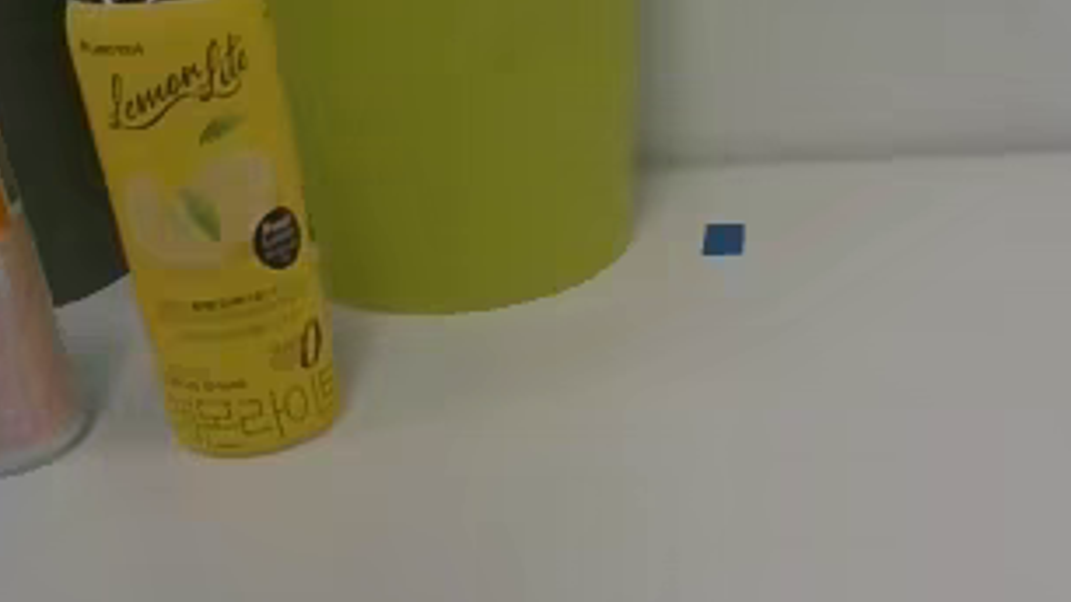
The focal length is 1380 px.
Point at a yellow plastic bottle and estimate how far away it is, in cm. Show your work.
Position in the image: (180, 71)
Opposite edges: (102, 167), (289, 120)
Apparent size = sqrt((289 - 102)^2 + (167 - 120)^2) = 193 px
Actual size: about 6.1 cm
Distance from the camera = focal length * actual size / apparent size = 1380 * 6.1 / 193 = 43.6 cm
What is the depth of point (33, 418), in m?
0.488
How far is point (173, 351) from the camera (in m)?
0.476
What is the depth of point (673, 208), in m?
0.697
